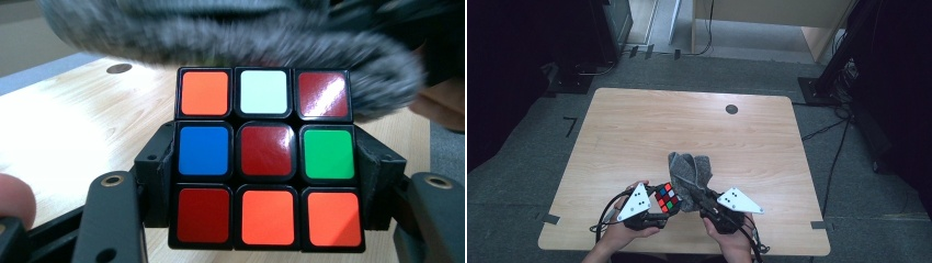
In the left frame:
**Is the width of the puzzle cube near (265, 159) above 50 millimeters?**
yep

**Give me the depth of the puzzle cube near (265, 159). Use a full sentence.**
The puzzle cube near (265, 159) appears at a camera distance of 0.080 meters.

